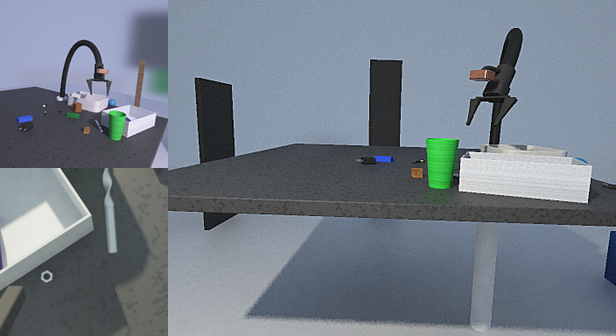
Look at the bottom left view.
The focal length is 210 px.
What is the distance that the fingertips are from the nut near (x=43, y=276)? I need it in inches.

6.1 inches

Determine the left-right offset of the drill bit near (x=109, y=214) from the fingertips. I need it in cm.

1.0 centimetres right

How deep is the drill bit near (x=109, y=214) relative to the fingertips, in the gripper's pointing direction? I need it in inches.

6.1 inches

